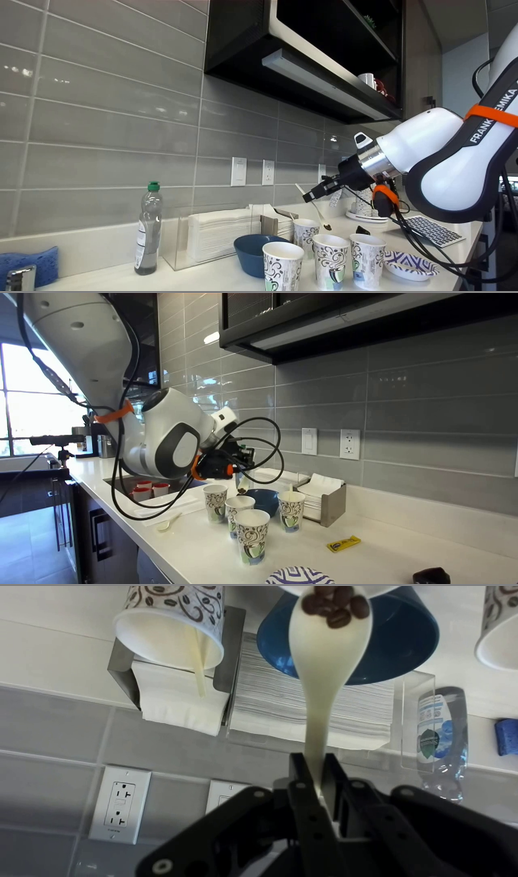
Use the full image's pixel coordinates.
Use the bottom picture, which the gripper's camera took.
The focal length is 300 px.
Prompt: Tell me the distance from the viewpoint to the spoon @ x=322, y=679. (Unit: cm)
Response: 16.1

Prompt: How far do you reckon the spot at x=485, y=675 is from the spoon @ x=322, y=679 (cm)?
Response: 42.4

Prompt: Let me know the depth of the spot at x=13, y=716. (Unit: cm)
Response: 45.4

Prompt: Depth estimate for the spot at x=483, y=738, please. (Unit: cm)
Response: 59.8

Prompt: Distance between the spot at x=235, y=683 and the spot at x=13, y=716 please
(Unit: cm)
Response: 35.2

Prompt: Check which of the spot at x=403, y=763 and the spot at x=189, y=702 is farther from the camera.
Response: spot at x=403, y=763

Prompt: I need to know which of the spot at x=259, y=649 and the spot at x=235, y=683 is farther from the camera.
Response: spot at x=235, y=683

